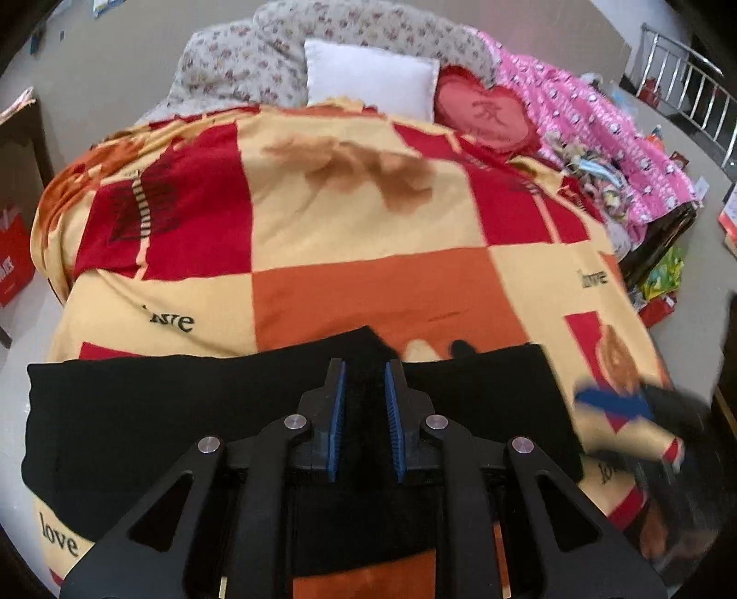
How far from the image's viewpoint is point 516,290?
0.940 feet

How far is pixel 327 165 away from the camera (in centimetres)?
26.6

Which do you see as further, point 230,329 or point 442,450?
point 230,329

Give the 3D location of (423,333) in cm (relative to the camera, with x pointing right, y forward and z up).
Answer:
(4.8, 23.2, -2.7)

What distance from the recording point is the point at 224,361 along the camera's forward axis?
6.53 inches

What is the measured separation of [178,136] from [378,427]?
576 millimetres

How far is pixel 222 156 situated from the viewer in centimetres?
24.4

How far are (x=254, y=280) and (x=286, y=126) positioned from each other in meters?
0.254

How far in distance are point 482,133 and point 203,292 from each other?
881 millimetres

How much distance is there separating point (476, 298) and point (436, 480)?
229 mm

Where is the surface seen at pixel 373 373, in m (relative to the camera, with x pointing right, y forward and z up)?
(0.005, 0.162, -0.042)

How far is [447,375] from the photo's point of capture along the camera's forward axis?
17.0 cm

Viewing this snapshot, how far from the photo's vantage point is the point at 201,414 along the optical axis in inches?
5.44

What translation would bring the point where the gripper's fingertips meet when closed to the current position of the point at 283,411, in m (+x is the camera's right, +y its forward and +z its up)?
(-0.046, 0.016, -0.027)

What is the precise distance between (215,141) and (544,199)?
472mm

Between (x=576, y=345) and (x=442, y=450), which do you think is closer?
(x=442, y=450)

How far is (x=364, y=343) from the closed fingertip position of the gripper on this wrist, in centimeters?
6.2

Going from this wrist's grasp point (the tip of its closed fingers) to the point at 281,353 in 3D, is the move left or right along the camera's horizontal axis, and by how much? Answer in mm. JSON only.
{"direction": "left", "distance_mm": 54}

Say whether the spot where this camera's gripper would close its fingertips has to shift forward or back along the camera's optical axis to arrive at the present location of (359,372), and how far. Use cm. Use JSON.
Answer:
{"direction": "forward", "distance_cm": 3.4}

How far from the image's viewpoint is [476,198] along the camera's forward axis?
12.18 inches

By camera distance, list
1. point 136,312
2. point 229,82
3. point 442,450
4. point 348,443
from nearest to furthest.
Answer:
point 442,450, point 348,443, point 136,312, point 229,82

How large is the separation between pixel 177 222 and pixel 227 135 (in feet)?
0.494

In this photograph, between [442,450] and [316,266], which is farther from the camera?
[316,266]

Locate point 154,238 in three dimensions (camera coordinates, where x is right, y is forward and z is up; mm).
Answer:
(-223, 235, 66)

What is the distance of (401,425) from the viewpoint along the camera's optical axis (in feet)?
0.255

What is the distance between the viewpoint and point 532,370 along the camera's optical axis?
0.617 ft

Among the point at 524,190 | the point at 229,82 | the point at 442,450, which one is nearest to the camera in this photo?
the point at 442,450
